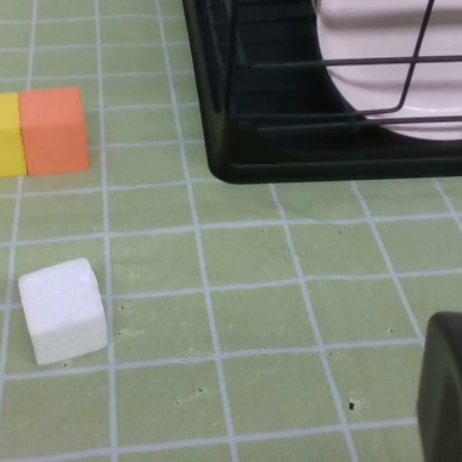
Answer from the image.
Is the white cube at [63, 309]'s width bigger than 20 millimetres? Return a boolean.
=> true
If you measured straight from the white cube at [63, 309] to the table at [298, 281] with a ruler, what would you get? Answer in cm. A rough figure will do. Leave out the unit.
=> 13
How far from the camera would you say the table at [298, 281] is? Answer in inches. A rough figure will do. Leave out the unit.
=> 15
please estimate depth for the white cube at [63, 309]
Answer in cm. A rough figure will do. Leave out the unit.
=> 33
